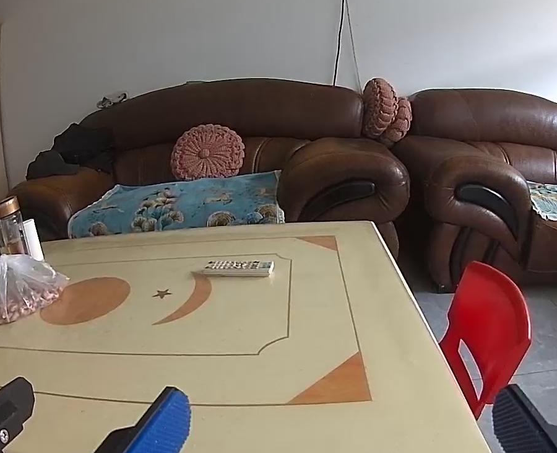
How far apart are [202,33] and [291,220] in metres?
1.447

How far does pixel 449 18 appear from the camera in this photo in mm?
1962

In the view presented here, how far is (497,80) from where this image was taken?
202.9 centimetres

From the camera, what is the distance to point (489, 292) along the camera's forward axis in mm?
654

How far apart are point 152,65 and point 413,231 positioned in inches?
73.06

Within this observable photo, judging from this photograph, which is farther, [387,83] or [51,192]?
[387,83]

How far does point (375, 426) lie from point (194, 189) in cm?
142.7

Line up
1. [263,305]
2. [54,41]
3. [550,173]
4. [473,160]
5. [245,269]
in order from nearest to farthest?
[263,305], [245,269], [473,160], [550,173], [54,41]

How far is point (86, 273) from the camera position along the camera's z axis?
83.7 cm

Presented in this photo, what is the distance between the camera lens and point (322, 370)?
18.70 inches

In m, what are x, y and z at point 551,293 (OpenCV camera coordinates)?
(1.299, 0.285, 1.462)

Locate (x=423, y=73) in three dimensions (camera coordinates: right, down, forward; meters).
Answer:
(0.838, -0.968, 2.085)

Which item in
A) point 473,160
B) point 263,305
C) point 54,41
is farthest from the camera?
point 54,41

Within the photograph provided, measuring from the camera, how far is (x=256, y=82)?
2.075 meters

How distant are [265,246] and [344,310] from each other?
337 mm

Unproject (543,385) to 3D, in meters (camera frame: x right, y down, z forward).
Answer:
(0.846, 0.495, 0.927)

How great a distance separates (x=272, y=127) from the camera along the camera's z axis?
1992 mm

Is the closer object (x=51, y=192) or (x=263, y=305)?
(x=263, y=305)

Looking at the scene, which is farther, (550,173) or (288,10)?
(288,10)

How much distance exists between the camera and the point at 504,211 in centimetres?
140.0

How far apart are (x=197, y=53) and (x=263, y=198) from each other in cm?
124.8

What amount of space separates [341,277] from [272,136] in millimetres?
1411

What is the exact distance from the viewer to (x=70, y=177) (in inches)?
67.78
